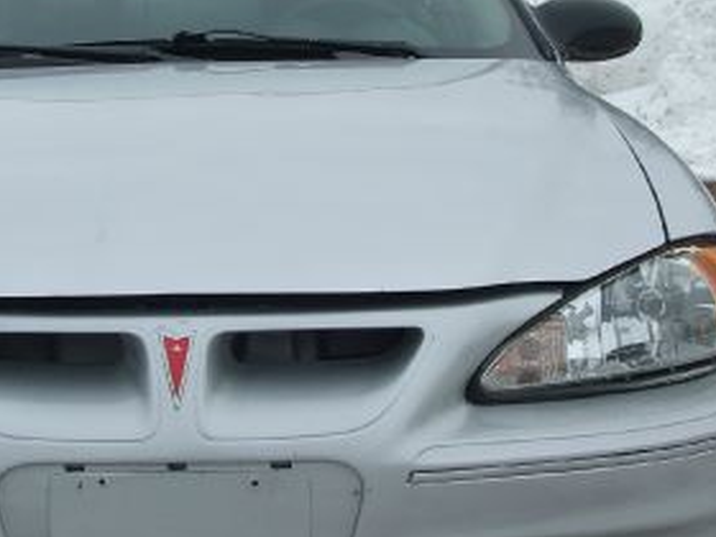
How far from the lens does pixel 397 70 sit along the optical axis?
2657mm

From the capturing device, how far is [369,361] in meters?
1.78

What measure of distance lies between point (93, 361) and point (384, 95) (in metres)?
0.87

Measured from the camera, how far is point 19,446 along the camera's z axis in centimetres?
164

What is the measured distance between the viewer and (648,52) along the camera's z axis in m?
11.5

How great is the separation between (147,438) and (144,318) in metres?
0.16

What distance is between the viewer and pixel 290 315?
1.73 metres

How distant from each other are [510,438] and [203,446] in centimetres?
38

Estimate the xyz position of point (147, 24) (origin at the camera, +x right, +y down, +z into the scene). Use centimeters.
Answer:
(-43, -50, 284)

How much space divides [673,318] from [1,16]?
1623 mm

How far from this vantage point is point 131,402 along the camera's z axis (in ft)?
5.53

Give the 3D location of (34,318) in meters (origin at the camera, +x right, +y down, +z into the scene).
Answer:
(-0.40, 0.06, 1.71)

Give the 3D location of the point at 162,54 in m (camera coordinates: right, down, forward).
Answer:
(-0.38, -0.41, 2.70)

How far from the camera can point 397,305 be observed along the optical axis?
1769 mm

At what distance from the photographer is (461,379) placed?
1768mm

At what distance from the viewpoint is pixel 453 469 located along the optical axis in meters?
1.71

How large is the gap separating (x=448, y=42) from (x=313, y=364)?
4.19 feet

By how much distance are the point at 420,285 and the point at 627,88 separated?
32.6 ft
